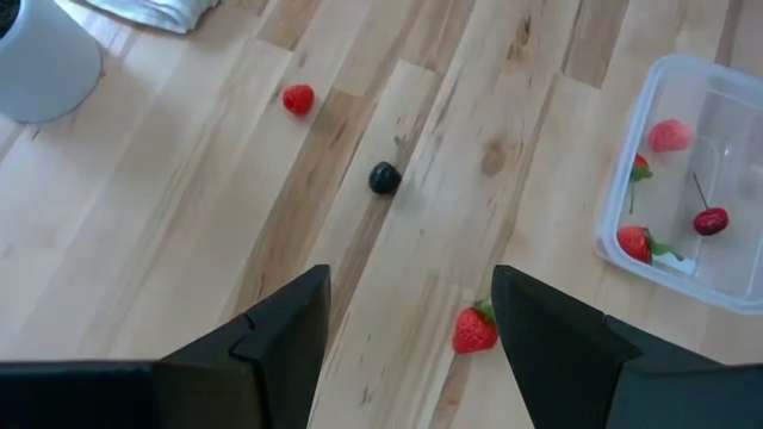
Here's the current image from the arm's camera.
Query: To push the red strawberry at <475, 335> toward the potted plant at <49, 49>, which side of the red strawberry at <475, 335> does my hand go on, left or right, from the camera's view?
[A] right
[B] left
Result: [A]
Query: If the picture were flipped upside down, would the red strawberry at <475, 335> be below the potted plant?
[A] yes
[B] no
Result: [B]
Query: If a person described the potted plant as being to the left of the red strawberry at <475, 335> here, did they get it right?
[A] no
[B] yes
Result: [B]
